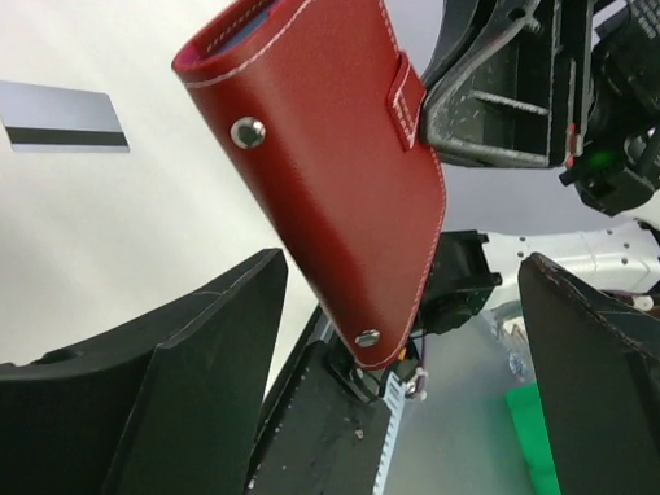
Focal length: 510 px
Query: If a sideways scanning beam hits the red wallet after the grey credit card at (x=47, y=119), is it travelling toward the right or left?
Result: right
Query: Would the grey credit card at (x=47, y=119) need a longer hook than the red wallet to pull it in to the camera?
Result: yes
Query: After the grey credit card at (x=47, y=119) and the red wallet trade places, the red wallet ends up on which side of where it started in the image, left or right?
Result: left
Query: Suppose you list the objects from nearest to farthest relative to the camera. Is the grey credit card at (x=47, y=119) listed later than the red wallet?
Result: yes
